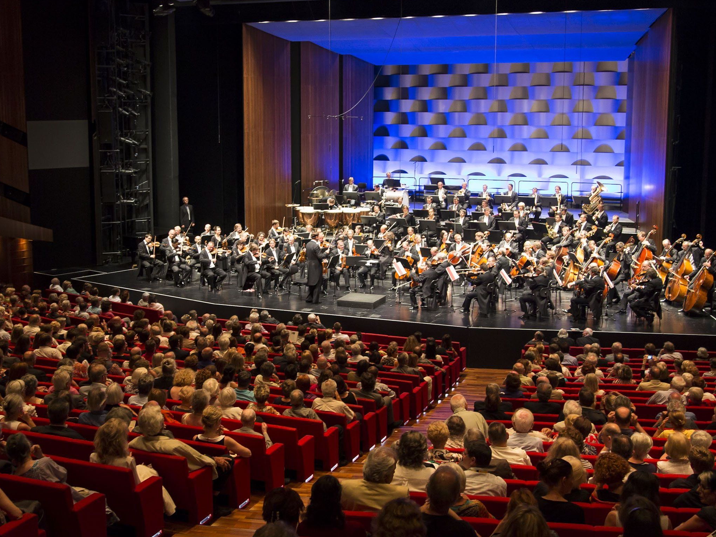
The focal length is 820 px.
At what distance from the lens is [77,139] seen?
1639 centimetres

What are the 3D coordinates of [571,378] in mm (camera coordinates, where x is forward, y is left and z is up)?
(9118, -2361, -1214)

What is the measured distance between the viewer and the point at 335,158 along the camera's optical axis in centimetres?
2458

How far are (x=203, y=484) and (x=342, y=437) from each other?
172 centimetres

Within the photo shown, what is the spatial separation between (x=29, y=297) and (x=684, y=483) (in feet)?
29.7

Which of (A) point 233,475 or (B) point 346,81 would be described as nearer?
(A) point 233,475

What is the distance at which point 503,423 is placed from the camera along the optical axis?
5310mm

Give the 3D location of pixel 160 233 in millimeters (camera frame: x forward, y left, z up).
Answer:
(18931, 4629, 809)

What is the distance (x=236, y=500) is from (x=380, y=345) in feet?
19.5

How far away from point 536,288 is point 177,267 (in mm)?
6630

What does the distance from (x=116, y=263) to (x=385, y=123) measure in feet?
43.5

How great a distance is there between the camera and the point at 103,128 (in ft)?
54.7

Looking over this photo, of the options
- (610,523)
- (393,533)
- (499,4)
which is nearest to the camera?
(393,533)

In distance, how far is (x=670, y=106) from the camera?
53.8ft

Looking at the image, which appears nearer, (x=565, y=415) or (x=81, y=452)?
(x=81, y=452)

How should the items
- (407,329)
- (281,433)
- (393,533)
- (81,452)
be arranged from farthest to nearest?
(407,329) > (281,433) > (81,452) > (393,533)

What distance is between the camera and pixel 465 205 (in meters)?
20.3

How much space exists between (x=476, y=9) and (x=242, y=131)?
19.9ft

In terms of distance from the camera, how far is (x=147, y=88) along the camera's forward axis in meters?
17.9

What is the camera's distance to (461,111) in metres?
27.1

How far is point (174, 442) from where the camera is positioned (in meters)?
4.86

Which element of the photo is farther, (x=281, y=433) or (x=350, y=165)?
(x=350, y=165)

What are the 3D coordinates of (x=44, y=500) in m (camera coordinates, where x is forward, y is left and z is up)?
(4.05, 1.58, -1.17)
